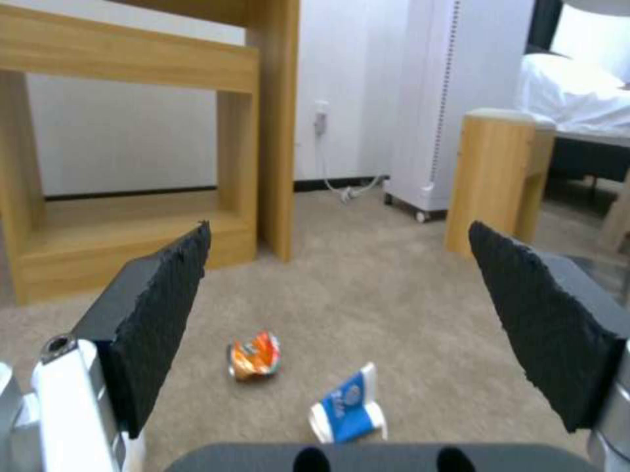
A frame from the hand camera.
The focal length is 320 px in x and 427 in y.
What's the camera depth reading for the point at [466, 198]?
Approximately 116.2 cm.
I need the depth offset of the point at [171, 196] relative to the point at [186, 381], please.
Approximately 58.8 cm.
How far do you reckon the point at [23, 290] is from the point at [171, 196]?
That's roughly 51.5 cm.
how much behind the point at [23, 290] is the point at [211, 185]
Estimated 77.5 cm.
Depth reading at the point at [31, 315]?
Around 69.1 cm.
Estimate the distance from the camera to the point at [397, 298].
The camera is 89.9 cm from the point at [397, 298].
